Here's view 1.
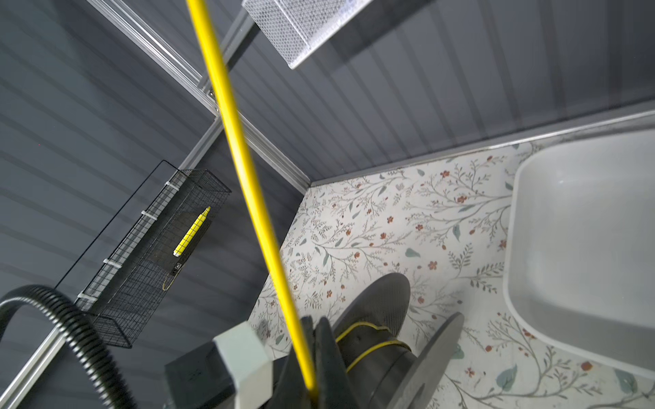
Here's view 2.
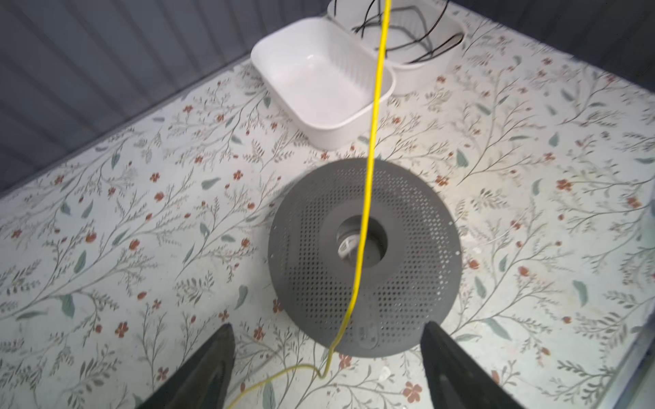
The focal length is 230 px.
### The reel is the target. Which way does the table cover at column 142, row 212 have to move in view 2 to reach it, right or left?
right

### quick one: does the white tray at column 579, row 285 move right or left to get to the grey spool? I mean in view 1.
left

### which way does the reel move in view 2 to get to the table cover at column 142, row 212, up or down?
up

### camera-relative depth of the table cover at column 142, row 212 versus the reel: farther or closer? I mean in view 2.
farther

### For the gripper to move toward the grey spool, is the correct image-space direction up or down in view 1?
down

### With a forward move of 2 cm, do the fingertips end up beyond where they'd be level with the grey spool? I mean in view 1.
no

